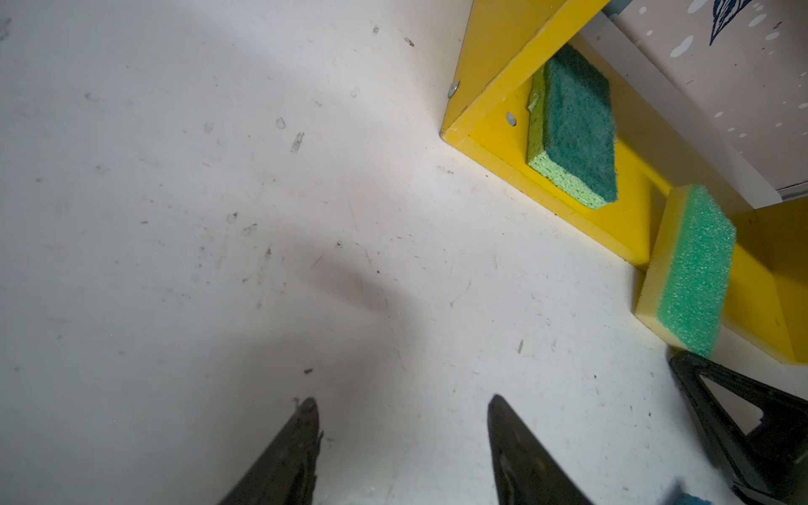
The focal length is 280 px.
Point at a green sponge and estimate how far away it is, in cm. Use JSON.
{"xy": [683, 295], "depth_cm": 21.6}
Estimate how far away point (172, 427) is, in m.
0.091
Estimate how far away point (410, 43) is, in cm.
18.6
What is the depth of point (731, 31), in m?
0.393
